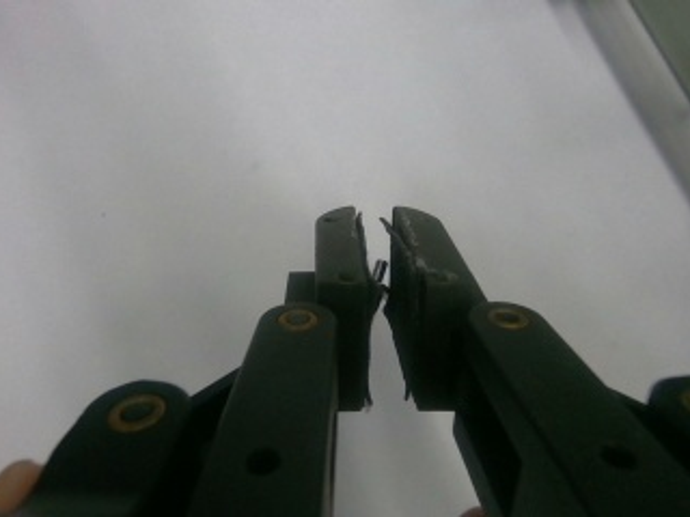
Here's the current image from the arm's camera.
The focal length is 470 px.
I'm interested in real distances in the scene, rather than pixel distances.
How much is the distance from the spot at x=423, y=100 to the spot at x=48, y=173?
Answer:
Estimated: 12.1 centimeters.
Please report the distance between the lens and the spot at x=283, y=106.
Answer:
The camera is 14.5 centimeters from the spot at x=283, y=106.
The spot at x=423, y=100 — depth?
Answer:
Maybe 14.2 centimeters.
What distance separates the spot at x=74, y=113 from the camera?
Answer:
It's roughly 14.9 centimeters from the lens.
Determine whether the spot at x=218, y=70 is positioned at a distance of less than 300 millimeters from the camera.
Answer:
yep
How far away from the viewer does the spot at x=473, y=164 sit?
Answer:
14.0 centimeters.
